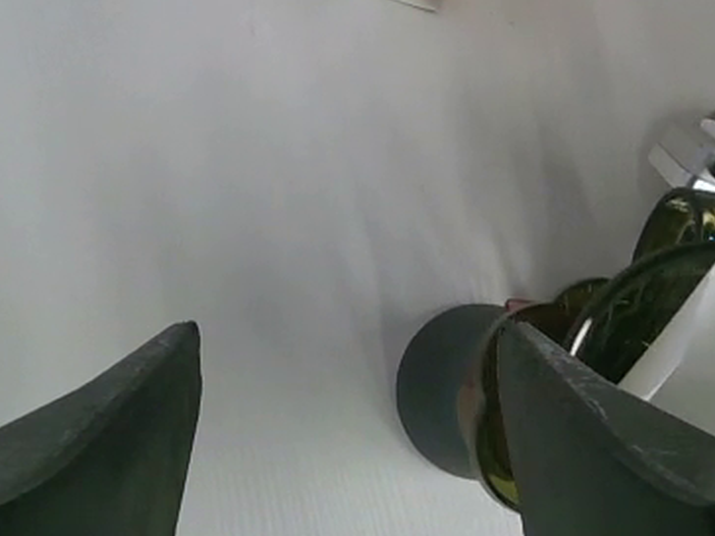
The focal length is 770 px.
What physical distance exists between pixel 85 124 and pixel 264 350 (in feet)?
0.477

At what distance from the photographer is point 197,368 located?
148 mm

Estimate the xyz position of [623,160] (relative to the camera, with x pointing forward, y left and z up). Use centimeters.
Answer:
(43.7, -15.2, 6.2)

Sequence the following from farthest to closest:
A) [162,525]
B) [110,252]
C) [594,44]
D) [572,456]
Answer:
[594,44] → [110,252] → [162,525] → [572,456]

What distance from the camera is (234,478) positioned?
38.1cm

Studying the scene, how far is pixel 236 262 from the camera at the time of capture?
0.392 m

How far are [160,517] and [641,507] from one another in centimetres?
7.5

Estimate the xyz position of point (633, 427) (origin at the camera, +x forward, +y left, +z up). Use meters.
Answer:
(0.093, -0.033, -0.019)

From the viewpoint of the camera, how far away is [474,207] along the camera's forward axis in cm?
41.8

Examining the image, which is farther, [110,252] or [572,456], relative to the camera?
[110,252]

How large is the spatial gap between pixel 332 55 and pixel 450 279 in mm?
136

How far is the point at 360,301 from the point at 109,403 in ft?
0.989

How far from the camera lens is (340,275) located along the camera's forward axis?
0.401 metres

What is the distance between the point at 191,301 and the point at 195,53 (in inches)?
5.10

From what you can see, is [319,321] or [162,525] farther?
[319,321]

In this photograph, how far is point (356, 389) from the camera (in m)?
0.397

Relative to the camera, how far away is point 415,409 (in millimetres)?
392

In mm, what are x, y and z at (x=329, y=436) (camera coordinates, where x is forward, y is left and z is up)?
(392, 14, -85)

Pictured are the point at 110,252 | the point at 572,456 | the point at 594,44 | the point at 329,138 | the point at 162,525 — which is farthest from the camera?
the point at 594,44

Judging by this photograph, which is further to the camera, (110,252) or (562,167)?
(562,167)

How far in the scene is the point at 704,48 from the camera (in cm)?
45.4

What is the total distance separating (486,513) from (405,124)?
210 millimetres

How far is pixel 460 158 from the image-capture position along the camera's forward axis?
1.376 ft
